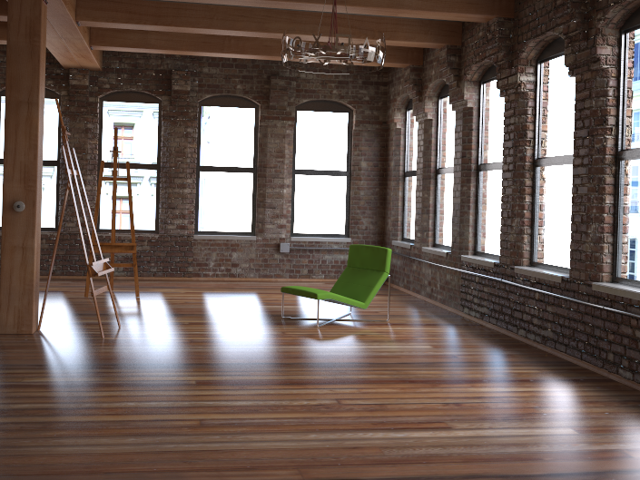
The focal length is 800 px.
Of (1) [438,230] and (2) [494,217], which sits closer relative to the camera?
(2) [494,217]

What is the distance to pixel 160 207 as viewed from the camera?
1213cm

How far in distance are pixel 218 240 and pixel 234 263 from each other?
0.43 meters

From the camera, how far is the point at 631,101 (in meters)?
6.25

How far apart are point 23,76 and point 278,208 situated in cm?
579

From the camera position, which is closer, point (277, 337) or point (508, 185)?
point (277, 337)

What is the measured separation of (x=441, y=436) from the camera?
447 centimetres

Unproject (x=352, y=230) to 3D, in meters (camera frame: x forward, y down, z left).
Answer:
(12.69, -0.15, -0.51)

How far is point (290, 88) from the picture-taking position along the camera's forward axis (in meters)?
12.3

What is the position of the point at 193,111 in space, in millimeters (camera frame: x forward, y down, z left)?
(12032, -1945, 1904)

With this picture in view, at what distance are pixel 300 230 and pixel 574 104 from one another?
20.2ft

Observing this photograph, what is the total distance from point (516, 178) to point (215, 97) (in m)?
5.82

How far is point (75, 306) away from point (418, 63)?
5.39m

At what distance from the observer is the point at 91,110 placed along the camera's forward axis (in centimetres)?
1177

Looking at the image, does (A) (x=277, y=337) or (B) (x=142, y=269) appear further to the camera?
(B) (x=142, y=269)

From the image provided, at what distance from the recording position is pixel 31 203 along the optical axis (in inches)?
280

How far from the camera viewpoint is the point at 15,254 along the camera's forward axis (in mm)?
7121

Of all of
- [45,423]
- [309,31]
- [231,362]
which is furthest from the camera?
[231,362]

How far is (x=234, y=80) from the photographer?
12.1 m

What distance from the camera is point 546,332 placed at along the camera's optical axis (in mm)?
7192

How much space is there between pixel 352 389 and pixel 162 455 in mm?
1796

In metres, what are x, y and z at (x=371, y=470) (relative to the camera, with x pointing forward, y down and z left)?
(3.88, 1.09, -0.25)

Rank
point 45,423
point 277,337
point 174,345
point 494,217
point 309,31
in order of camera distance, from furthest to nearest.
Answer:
point 494,217 > point 277,337 > point 174,345 > point 309,31 > point 45,423
